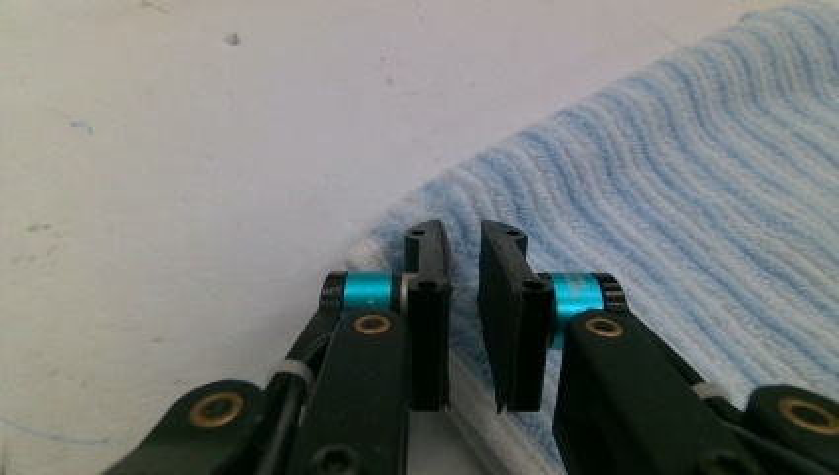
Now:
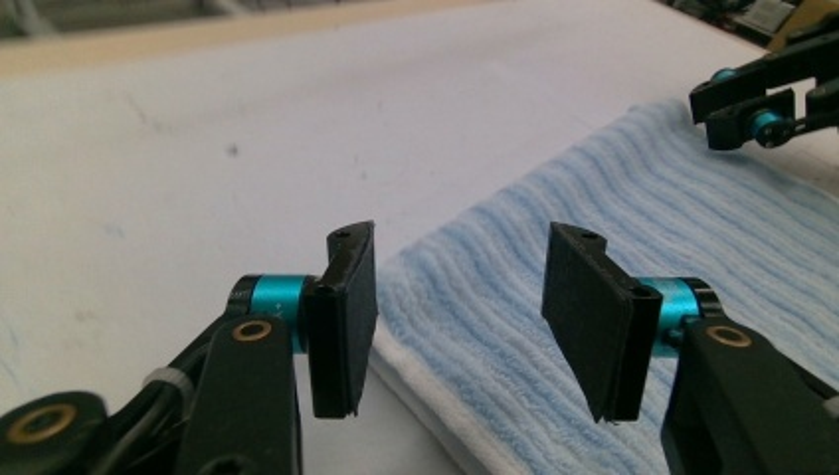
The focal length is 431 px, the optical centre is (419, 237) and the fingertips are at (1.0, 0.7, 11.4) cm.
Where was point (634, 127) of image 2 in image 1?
[747, 37]
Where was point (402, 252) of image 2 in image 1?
[429, 186]
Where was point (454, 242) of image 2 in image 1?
[494, 177]
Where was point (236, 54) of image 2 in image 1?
out of view
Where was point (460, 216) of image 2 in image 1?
[504, 143]
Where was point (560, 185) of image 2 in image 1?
[638, 110]
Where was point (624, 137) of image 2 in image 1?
[731, 51]
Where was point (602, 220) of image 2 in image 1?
[683, 161]
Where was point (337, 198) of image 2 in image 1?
[356, 108]
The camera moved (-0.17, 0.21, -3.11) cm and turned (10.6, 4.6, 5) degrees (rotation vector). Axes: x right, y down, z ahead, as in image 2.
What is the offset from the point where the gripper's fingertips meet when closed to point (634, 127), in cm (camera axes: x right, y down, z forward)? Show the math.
Match in image 1: (747, 37)
Lens distortion: small
Without the rotation = (747, 37) rotated by (-10.6, -4.6, -5) degrees = (663, 112)
Disparity in x = 663 − 634 = 29 px
Pixels from centre = 663 − 419 = 244 px
Depth = (focal length × move right − pixels from centre × move ahead) / disparity = (431 × (-0.17) − 244 × (-3.11)) / 29 = (-73.27 − (-758.84)) / 29 = 685.57 / 29 = 23.6 cm
Right of the camera = (x − centre x) × depth / focal length = (634 − 419) × 23.6 / 431 = 11.8 cm
Down from the camera = (y − centre y) × depth / focal length = (127 − 237) × 23.6 / 431 = -6.0 cm
From the fingertips = (right, down, depth) − fingertips = (11.8, -6.0, 23.6) − (1.0, 0.7, 11.4) = (10.8, -6.7, 12.2) cm
Would closing now pinch that exact spot? no
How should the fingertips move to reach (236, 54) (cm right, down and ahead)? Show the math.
Match in image 1: out of view, so can't triangulate
Estimated depth ≈ 25.0 cm
Right of the camera = (x − centre x) × depth / focal length = (236 − 419) × 25.0 / 431 = -10.6 cm
Down from the camera = (y − centre y) × depth / focal length = (54 − 237) × 25.0 / 431 = -10.6 cm
From the fingertips = (right, down, depth) − fingertips = (-10.6, -10.6, 25.0) − (1.0, 0.7, 11.4) = (-11.6, -11.3, 13.6) cm
Would closing now pinch that exact spot? no
